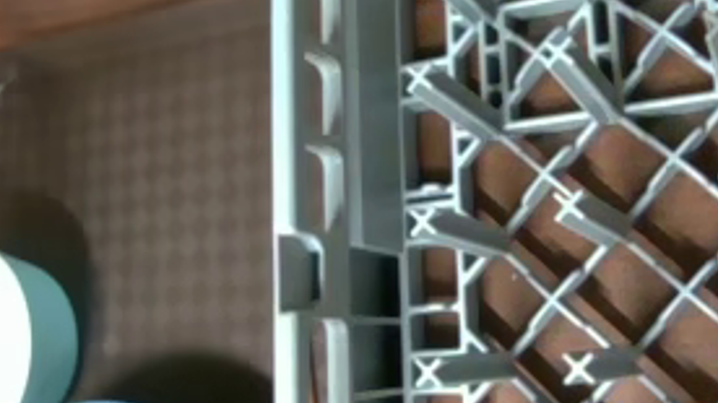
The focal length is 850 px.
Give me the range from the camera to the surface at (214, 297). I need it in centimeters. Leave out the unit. 45.0
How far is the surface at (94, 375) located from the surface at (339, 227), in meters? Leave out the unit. 0.215
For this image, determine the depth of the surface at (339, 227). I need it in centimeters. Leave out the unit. 34.7
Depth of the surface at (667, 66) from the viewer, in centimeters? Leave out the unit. 34.7
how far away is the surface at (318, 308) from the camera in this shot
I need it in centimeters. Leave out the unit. 32.7
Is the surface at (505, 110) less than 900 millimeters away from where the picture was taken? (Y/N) Y
